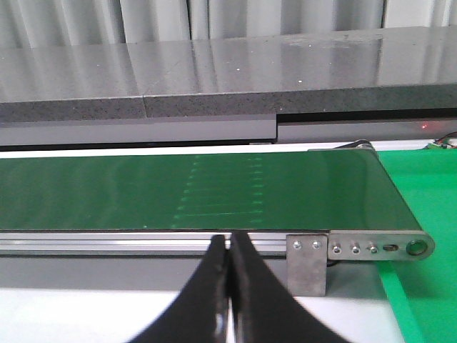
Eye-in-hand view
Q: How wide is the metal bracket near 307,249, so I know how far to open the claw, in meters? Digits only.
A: 0.033
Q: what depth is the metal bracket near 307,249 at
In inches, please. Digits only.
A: 11.7
